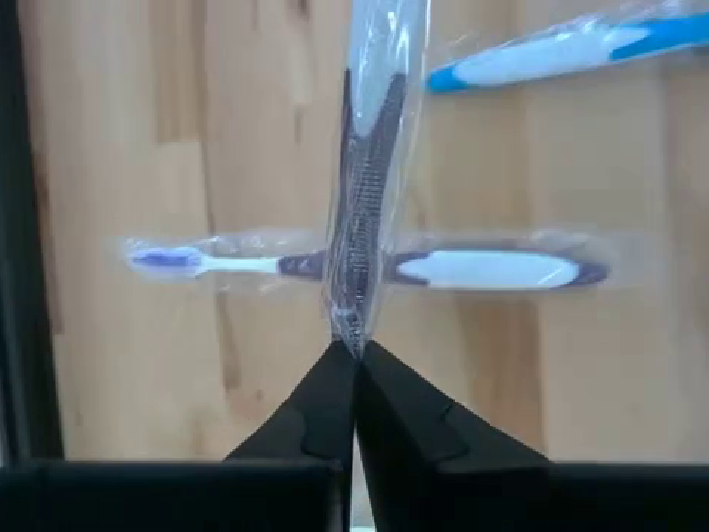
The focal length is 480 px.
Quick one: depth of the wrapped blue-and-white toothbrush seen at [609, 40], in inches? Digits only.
6.7
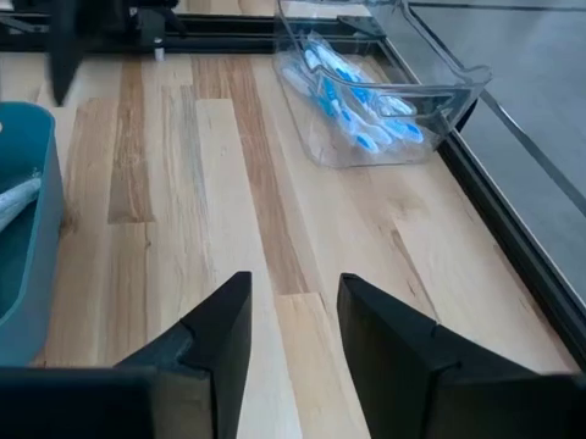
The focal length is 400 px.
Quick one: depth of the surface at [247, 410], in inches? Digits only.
10.3
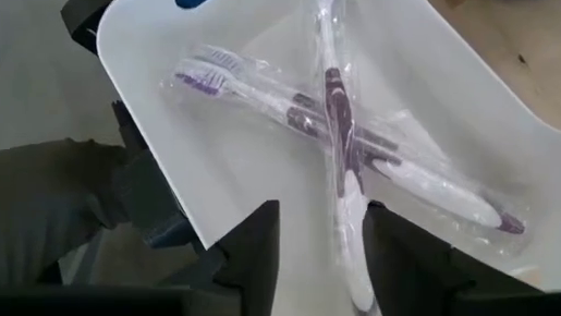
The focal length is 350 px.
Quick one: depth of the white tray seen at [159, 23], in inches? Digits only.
6.9
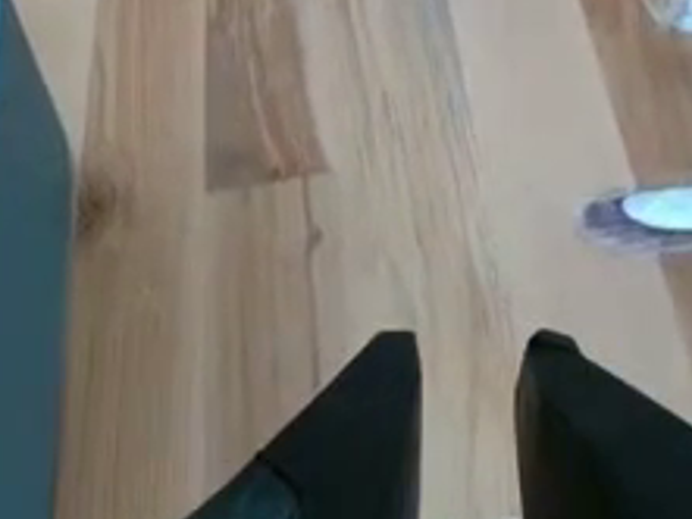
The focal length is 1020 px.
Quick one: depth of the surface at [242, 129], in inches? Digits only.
13.3
